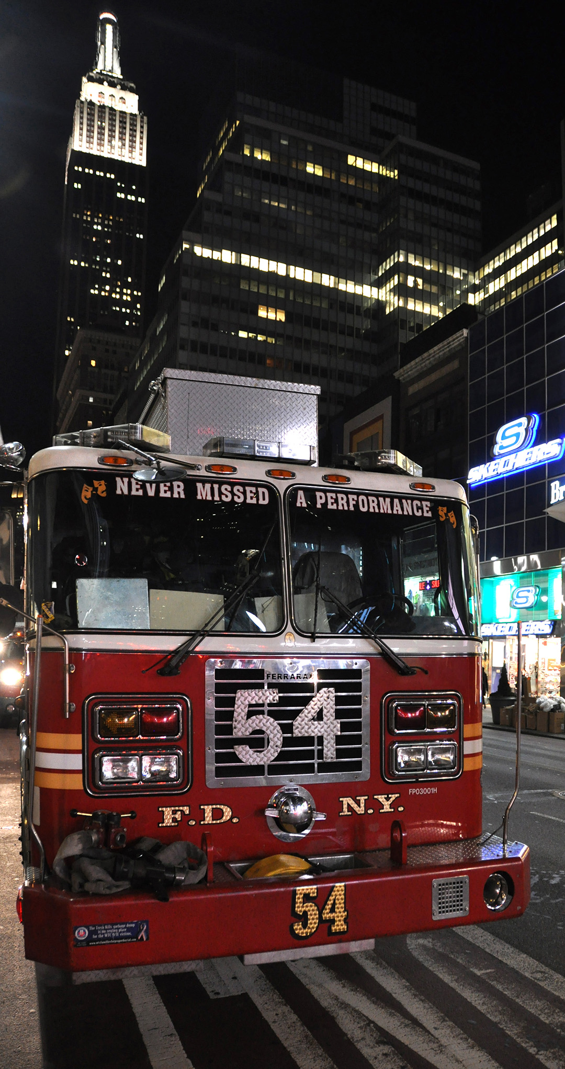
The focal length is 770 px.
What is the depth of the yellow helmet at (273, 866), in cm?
398.0
